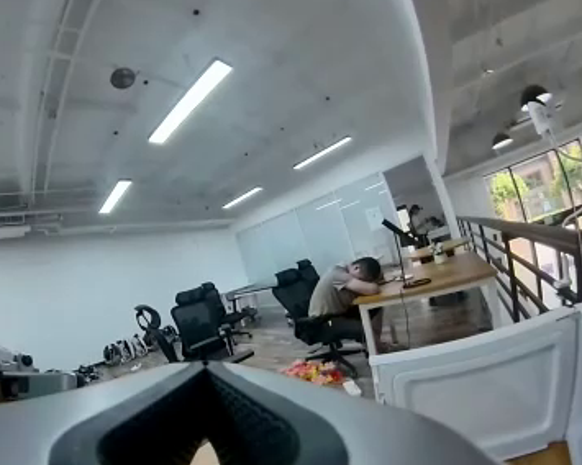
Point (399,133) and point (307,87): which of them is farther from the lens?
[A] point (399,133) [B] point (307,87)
A
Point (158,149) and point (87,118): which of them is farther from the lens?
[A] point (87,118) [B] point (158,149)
B
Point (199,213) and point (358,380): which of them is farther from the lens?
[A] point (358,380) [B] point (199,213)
B
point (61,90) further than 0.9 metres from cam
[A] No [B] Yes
B
